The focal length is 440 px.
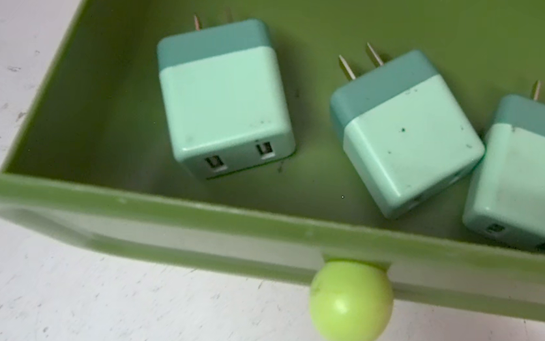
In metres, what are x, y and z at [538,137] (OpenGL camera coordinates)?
(0.091, 0.010, -0.133)

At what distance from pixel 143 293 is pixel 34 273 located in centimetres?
5.3

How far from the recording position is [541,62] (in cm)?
15.9

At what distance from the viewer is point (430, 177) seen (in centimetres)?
13.4

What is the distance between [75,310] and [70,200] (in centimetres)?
13.9

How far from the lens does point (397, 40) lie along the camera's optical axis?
0.543ft

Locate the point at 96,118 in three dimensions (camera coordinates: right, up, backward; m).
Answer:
(-0.052, 0.015, -0.156)

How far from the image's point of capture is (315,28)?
0.173m

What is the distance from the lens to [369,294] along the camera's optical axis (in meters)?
0.113

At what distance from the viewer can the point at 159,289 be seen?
0.234 m

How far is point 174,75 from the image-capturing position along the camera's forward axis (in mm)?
153

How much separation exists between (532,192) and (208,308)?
0.520ft

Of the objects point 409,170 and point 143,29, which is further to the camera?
point 143,29

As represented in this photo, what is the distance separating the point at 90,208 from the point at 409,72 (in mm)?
100

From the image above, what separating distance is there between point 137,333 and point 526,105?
0.637ft

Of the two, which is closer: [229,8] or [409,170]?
[409,170]

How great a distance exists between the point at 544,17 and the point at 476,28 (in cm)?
3.5

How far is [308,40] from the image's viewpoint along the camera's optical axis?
17.3 centimetres

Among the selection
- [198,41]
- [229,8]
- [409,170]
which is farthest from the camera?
[229,8]

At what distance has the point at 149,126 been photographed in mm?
180

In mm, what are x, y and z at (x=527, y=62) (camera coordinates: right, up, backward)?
(103, 41, -158)

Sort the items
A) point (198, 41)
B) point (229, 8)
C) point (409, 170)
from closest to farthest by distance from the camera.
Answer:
1. point (409, 170)
2. point (198, 41)
3. point (229, 8)
